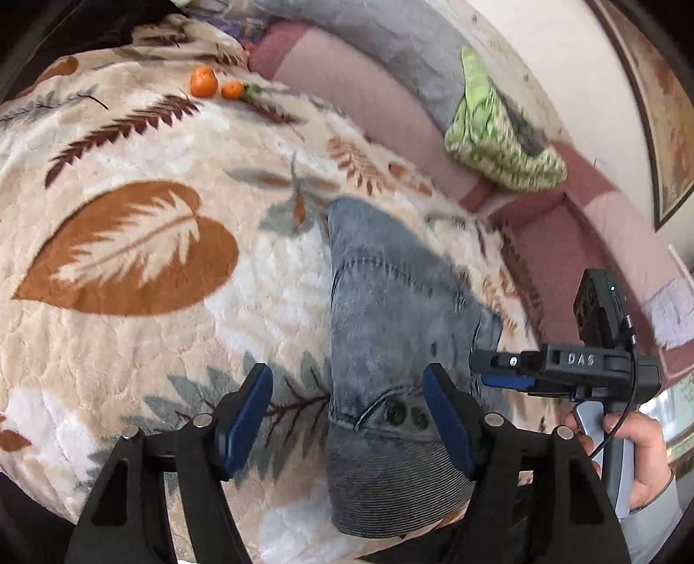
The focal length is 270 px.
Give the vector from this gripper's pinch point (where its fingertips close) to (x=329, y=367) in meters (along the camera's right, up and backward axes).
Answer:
(-0.010, -0.010, -0.037)

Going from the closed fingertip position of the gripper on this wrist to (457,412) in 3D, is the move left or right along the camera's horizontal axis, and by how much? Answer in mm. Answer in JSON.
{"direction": "right", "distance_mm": 38}

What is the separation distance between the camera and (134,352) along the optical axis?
97 mm

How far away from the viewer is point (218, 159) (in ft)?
0.658

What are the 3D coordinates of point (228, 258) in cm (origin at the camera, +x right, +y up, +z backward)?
(-7.7, 2.7, -16.2)

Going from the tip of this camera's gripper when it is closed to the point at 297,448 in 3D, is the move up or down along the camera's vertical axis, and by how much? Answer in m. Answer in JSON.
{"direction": "down", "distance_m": 0.047}

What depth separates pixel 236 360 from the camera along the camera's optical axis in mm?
133

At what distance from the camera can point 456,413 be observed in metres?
0.079

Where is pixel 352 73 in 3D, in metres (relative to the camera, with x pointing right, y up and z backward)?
(0.016, 0.505, -0.439)

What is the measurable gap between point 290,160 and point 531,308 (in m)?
0.726

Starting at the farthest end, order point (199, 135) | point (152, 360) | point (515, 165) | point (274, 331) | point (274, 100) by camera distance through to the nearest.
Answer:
point (515, 165) → point (274, 100) → point (199, 135) → point (274, 331) → point (152, 360)

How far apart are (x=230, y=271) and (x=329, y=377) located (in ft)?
0.303

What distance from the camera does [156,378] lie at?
0.100 meters

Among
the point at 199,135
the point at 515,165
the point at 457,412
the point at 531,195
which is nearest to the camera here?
the point at 457,412

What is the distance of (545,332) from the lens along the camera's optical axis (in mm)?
585

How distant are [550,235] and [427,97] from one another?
1.936 feet

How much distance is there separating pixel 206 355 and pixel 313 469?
8.6 cm

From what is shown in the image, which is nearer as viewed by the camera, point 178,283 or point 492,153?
point 178,283

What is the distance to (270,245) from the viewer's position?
191mm

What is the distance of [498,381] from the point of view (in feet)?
0.668

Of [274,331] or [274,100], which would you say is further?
[274,100]

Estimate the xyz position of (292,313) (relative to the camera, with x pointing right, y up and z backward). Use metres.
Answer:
(-0.035, -0.010, -0.173)

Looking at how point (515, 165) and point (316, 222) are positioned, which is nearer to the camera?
point (316, 222)

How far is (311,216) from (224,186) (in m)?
0.086

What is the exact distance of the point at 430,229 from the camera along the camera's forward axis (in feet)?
1.328

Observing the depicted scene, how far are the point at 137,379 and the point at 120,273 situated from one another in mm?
60

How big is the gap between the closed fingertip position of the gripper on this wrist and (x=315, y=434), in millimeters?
47
